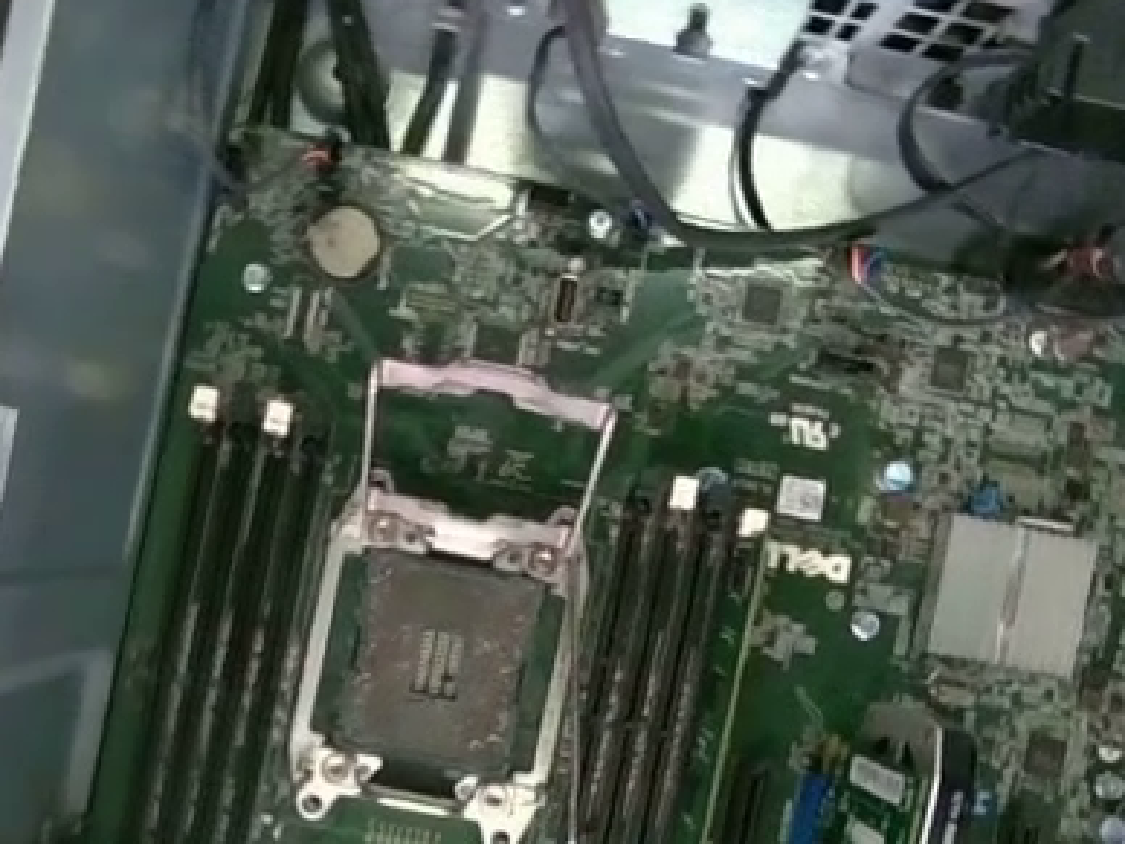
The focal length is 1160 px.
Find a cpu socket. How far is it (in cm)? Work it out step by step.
Position in the image: (445, 613)
Edges: (322, 577), (576, 625)
Apparent size = sqrt((576 - 322)**2 + (625 - 577)**2) = 258 px
Real size ~ 7.4 cm
Distance = focal length * real size / apparent size = 1160 * 7.4 / 258 = 33.3 cm
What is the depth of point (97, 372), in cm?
27.2
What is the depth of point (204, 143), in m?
0.31
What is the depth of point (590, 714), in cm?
33.1
